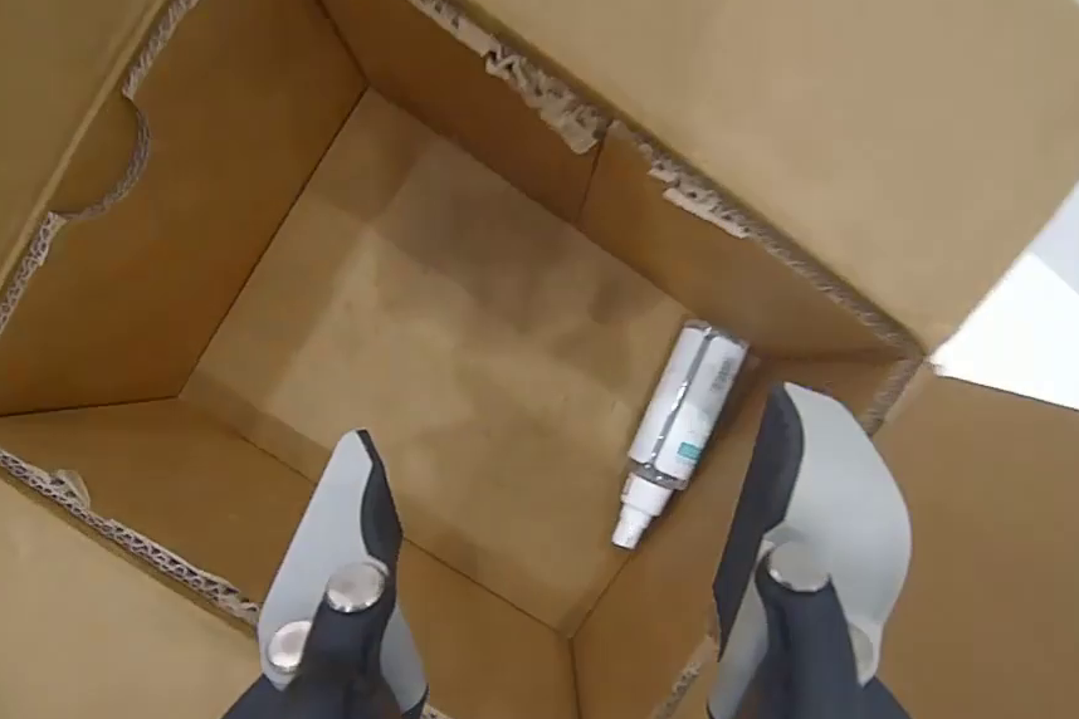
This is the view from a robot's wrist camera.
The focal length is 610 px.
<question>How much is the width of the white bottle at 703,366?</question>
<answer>3.9 cm</answer>
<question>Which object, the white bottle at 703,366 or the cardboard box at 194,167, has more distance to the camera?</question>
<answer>the white bottle</answer>
